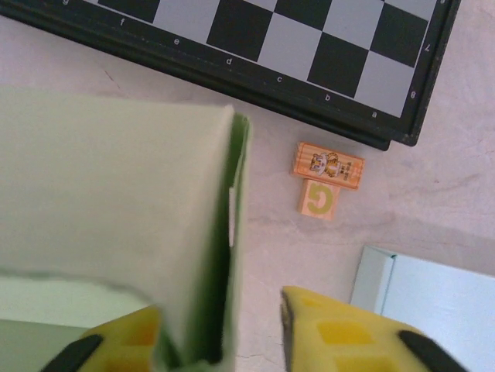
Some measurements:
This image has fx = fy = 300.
Q: Would the wooden block at (317, 163) remain out ahead of the end effector after it moves 80 mm forward? Answer yes or no.
A: Yes.
Q: From the wrist cam's point of view, where is the chessboard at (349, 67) relative to the gripper's aim, horizontally and vertically?
A: Right: 79 mm and up: 52 mm.
Q: Lateral shift needed to align the end effector with the wooden block at (317, 163)?
A: Right: 60 mm.
Q: How far must I push the gripper forward so the fingertips line up with the chessboard?
A: 182 mm.
